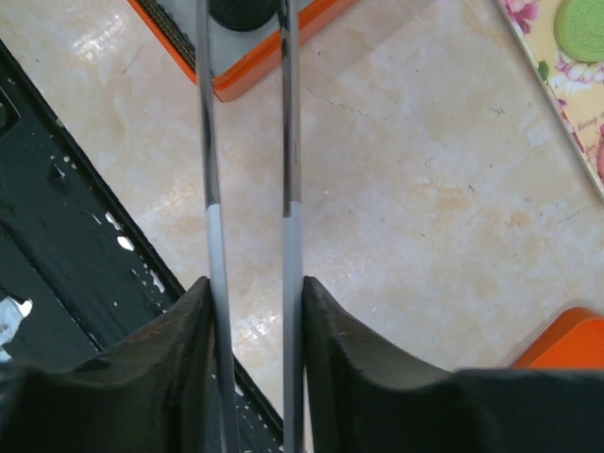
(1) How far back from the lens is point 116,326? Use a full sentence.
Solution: From the lens, point 116,326 is about 26.4 cm away.
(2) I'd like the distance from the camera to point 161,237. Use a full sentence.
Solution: From the viewpoint of this photo, point 161,237 is 26.0 cm away.
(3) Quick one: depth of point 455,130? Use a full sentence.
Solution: The z-distance from the camera to point 455,130 is 26.3 cm.
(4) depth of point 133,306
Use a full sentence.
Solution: The camera sees point 133,306 at a depth of 26.4 cm.
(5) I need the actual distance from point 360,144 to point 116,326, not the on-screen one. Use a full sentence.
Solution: The Euclidean distance from point 360,144 to point 116,326 measures 19.9 cm.
